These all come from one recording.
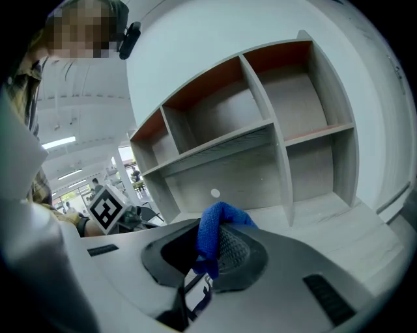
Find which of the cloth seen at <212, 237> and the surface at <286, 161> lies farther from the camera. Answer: the surface at <286, 161>
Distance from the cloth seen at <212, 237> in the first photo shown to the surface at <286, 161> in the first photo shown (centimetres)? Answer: 24.2cm
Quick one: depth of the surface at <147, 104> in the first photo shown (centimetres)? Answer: 50.3cm
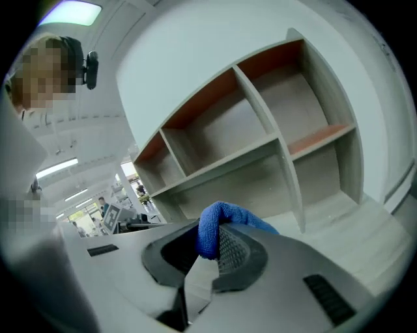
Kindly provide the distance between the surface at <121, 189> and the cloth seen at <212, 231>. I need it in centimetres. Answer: 486.4cm
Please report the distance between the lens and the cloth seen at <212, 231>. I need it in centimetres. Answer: 8.2cm
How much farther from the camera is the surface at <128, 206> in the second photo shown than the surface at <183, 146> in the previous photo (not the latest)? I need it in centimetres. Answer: 294.7cm
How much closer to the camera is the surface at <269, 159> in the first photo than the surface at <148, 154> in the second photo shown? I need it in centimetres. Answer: 15.8cm
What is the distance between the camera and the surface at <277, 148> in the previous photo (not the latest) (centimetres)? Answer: 24.7cm
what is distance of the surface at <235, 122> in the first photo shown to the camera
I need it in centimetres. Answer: 35.0cm
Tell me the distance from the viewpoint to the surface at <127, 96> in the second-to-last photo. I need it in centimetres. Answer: 152.2cm
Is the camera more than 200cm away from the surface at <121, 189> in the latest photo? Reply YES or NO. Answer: YES
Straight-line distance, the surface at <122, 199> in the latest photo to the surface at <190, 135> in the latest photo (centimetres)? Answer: 469.0cm
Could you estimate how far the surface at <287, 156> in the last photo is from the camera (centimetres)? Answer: 19.7cm
